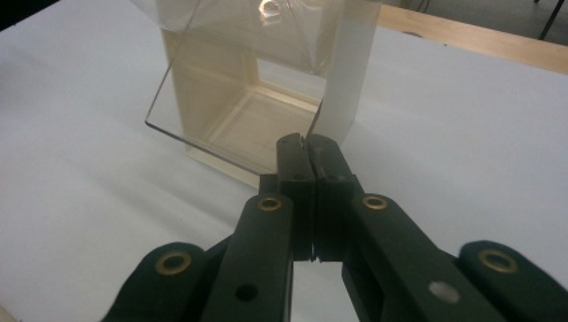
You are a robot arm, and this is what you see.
Weighing the spot at pixel <206, 97> against the spot at pixel <31, 48> for camera distance, the nearer is the spot at pixel <206, 97>.
The spot at pixel <23, 226> has a depth from the camera of 259 millimeters.
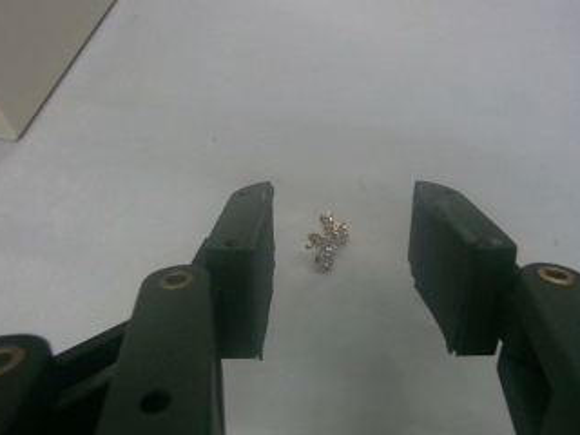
Weighing the spot at pixel <446, 194> against the spot at pixel <334, 305> for camera distance, the nearer is the spot at pixel <446, 194>.
The spot at pixel <240, 26> has a depth from the camera of 187 millimeters.
